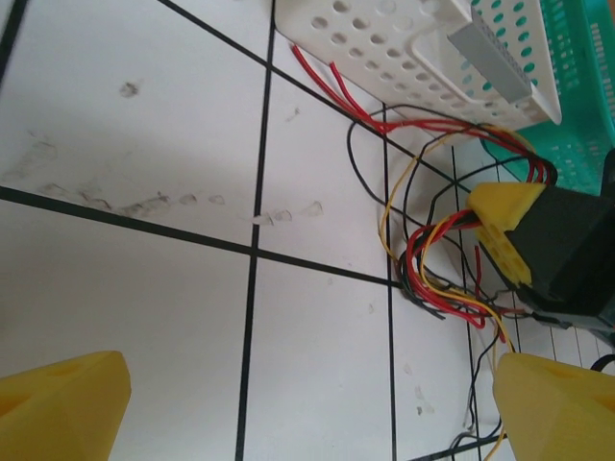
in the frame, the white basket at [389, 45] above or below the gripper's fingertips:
above
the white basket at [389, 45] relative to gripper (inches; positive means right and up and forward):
(2, 3, 6)
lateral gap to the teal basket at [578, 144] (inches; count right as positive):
9
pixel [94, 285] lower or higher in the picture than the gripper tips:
higher
